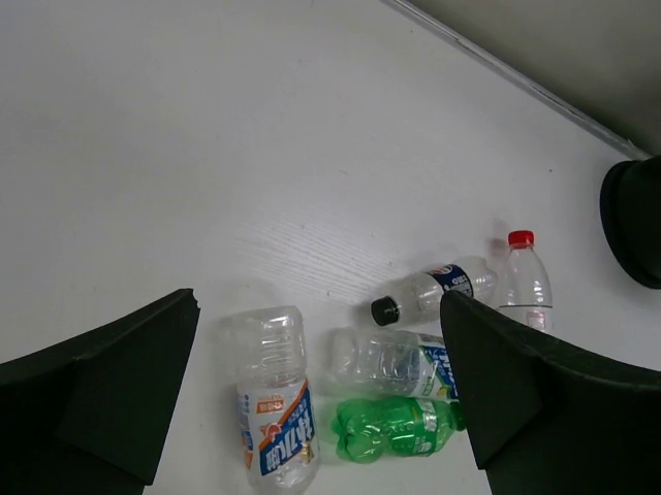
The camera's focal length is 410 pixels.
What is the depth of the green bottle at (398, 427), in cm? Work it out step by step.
True size ≈ 5.5 cm
Edges: (396, 397), (400, 455)
Size in pixels = √((400 − 396)² + (455 − 397)²) = 58 px
Depth = focal length × true size / size in pixels = 410 × 5.5 / 58 = 38.9 cm
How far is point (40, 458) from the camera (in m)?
0.07
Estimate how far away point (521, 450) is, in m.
0.09
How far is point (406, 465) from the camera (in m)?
0.45
